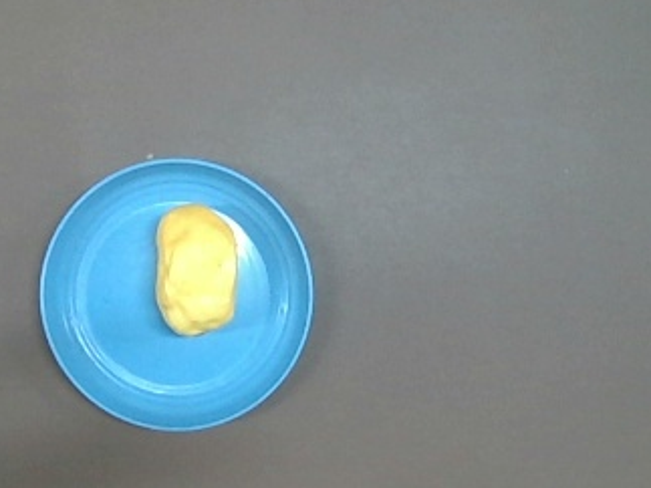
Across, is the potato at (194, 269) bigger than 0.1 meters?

No.

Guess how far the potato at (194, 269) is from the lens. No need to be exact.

21 inches.

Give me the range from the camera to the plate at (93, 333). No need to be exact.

23 inches.

